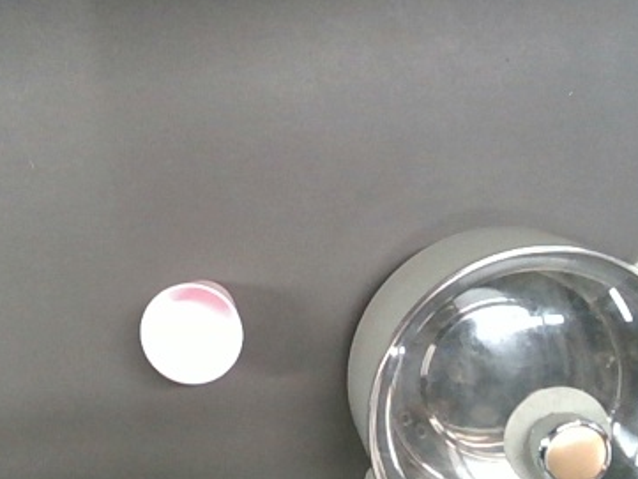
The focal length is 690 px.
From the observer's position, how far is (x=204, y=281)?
582 mm

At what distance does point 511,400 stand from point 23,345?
1.367 feet

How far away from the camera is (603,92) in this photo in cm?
59.3

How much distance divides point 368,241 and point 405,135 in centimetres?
9.4

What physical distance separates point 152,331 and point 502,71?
0.354 metres

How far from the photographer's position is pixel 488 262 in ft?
1.525

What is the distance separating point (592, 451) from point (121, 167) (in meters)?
0.412

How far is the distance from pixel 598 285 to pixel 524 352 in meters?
0.082

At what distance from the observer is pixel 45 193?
56.8cm

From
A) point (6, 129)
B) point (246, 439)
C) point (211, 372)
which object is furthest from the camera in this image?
point (246, 439)

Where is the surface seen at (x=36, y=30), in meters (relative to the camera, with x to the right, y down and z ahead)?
(-0.233, -0.171, 0.557)

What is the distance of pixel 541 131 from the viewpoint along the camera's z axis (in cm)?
59.3

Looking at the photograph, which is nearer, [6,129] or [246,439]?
[6,129]

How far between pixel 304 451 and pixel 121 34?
391 millimetres

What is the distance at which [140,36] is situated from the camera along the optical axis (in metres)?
0.563

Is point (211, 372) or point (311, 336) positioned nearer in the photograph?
point (211, 372)

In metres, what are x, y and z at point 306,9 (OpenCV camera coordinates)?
(-0.011, -0.187, 0.571)

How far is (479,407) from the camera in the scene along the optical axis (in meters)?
0.560

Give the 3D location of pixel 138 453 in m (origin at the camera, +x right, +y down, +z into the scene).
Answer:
(-0.162, 0.192, 0.593)

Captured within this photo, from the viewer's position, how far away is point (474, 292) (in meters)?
0.543

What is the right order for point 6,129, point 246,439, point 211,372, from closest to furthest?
1. point 211,372
2. point 6,129
3. point 246,439

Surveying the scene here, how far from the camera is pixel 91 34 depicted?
0.560 m
